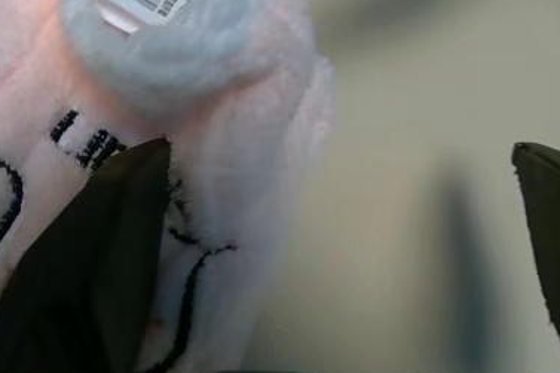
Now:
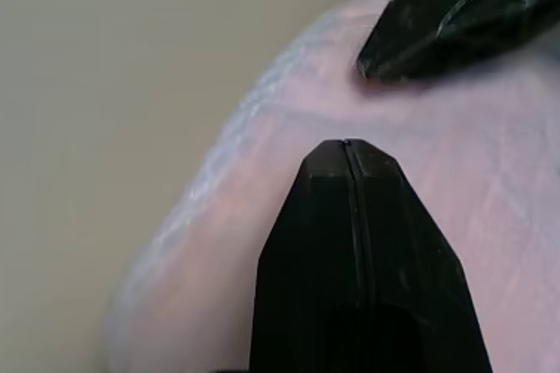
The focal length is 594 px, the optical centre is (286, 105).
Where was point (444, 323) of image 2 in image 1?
on the gripper
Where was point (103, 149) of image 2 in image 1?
out of view
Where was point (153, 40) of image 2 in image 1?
out of view
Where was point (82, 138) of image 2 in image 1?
out of view
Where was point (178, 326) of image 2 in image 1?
out of view
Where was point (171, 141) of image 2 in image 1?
out of view
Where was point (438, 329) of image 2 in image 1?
on the gripper
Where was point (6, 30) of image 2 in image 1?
out of view
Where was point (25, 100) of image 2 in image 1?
out of view
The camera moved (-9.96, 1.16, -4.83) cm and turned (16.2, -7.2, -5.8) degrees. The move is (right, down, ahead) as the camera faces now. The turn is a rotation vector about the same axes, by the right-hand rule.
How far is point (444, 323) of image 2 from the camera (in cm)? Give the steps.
In image 1: it moves with the camera, so can't triangulate
Depth: about 7.4 cm
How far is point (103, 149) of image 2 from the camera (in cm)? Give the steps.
In image 1: out of view, so can't triangulate
Depth: about 21.8 cm
